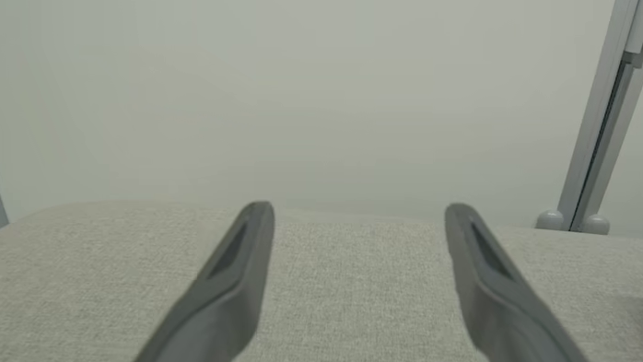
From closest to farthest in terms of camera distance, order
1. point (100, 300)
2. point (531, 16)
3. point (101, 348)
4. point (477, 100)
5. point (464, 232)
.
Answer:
point (464, 232)
point (101, 348)
point (100, 300)
point (531, 16)
point (477, 100)

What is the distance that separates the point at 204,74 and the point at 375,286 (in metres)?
0.487

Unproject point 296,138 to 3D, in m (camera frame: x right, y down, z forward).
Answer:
(-0.036, -0.064, 0.701)

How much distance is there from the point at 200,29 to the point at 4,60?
0.328 m

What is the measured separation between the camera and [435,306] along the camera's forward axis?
0.288 metres

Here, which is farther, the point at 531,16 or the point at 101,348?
the point at 531,16

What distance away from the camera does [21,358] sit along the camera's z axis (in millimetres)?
260

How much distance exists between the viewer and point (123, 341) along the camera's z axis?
0.270 metres

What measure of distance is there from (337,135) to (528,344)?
2.056ft

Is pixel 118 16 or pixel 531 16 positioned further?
pixel 118 16

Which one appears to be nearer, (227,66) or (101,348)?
(101,348)

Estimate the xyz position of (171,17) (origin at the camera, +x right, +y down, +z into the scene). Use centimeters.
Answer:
(-20.6, -22.9, 65.7)

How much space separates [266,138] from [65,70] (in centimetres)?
32.0

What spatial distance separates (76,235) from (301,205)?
0.396 metres

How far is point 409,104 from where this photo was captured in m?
0.643

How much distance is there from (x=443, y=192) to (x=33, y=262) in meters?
0.526

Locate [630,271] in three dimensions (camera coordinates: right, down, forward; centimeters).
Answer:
(24.2, 7.1, 32.5)

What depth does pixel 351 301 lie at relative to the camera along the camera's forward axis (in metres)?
0.295

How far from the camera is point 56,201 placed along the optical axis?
33.03 inches

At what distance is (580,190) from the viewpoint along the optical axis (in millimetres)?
650

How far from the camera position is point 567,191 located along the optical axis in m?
0.652

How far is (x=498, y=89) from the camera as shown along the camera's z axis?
23.97 inches

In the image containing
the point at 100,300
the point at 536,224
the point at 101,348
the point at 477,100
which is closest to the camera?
the point at 101,348
